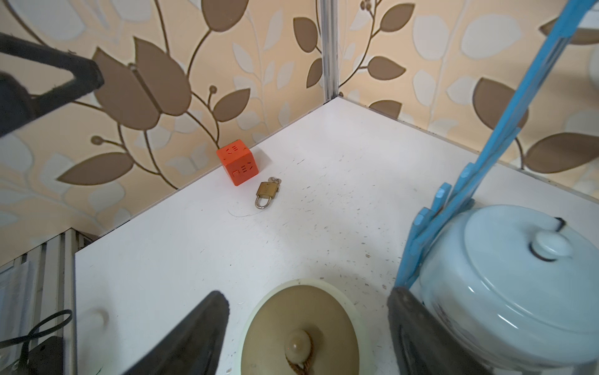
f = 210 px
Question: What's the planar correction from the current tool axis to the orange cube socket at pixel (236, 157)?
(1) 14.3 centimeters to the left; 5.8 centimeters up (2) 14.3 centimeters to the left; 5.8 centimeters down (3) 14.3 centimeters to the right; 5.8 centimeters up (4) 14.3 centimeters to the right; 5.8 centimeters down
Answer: (2) 14.3 centimeters to the left; 5.8 centimeters down

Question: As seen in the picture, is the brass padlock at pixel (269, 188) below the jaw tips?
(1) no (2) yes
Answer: (1) no

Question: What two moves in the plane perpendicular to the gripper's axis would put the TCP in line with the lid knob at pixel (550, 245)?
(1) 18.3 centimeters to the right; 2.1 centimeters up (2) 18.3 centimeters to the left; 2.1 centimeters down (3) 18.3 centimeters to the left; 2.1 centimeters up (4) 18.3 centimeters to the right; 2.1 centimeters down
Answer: (4) 18.3 centimeters to the right; 2.1 centimeters down

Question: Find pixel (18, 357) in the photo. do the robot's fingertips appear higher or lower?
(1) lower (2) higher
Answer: (2) higher

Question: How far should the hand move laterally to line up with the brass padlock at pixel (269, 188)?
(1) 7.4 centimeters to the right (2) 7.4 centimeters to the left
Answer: (2) 7.4 centimeters to the left

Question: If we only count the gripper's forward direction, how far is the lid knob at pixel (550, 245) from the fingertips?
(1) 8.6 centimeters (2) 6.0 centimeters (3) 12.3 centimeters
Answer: (2) 6.0 centimeters

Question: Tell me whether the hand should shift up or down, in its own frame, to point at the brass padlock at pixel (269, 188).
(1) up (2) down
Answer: (2) down

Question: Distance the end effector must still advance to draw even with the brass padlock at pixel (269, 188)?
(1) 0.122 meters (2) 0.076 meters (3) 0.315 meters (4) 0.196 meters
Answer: (3) 0.315 meters

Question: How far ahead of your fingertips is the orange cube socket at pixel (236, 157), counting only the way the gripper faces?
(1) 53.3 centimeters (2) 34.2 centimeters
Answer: (2) 34.2 centimeters

